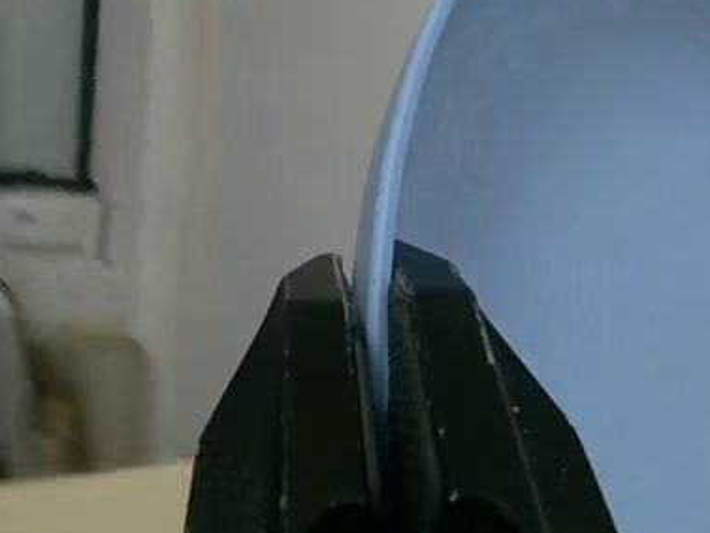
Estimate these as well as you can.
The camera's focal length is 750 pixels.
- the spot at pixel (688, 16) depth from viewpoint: 15 centimeters
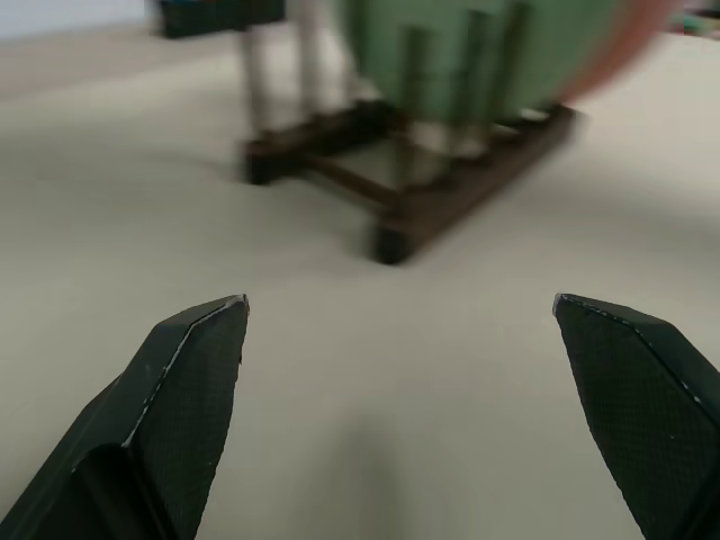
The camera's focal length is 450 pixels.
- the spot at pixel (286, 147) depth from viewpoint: 26 centimeters
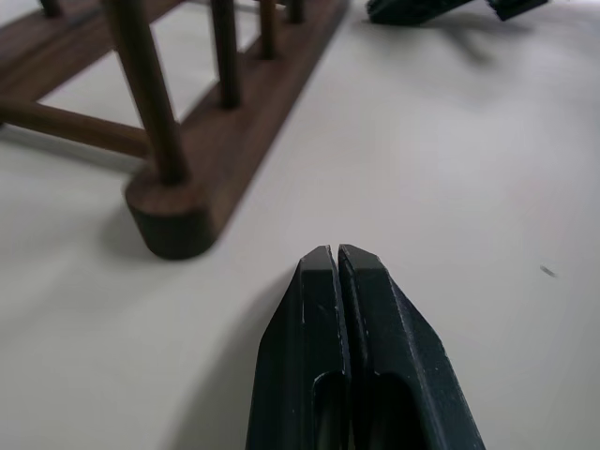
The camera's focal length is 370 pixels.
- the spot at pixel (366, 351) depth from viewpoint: 6 centimeters
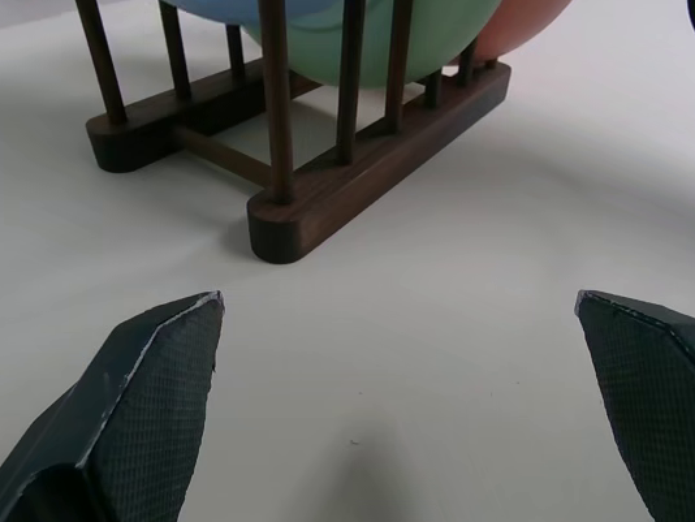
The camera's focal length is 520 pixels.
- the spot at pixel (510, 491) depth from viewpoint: 13 centimeters
